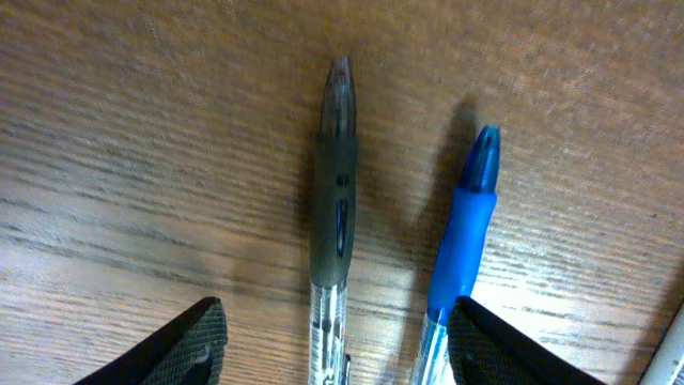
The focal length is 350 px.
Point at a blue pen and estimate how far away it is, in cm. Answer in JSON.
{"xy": [473, 202], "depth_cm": 8.9}
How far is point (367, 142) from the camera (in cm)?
9.2
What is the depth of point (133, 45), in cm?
8.0
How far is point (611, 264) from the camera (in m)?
0.112
